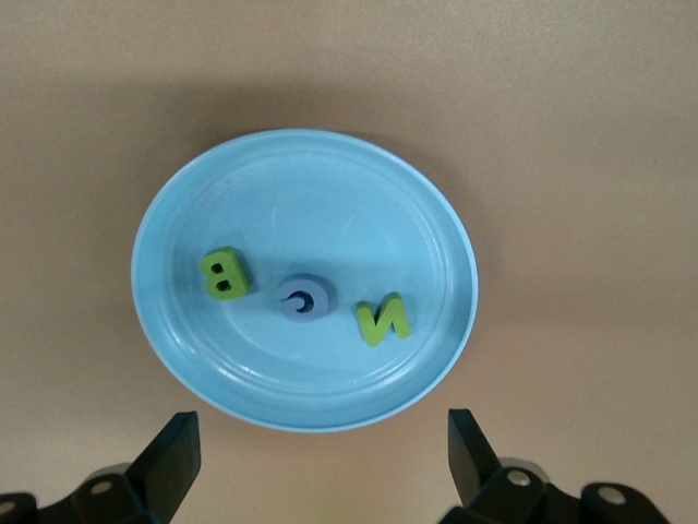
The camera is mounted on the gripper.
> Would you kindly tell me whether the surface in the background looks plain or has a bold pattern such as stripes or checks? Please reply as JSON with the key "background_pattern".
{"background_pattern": "plain"}
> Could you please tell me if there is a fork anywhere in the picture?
No, there isn't.
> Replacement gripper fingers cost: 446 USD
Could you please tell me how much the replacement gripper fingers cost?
446 USD
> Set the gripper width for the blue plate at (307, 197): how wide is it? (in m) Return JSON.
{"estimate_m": 0.193}
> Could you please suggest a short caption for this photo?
Toy letters on a blue plate
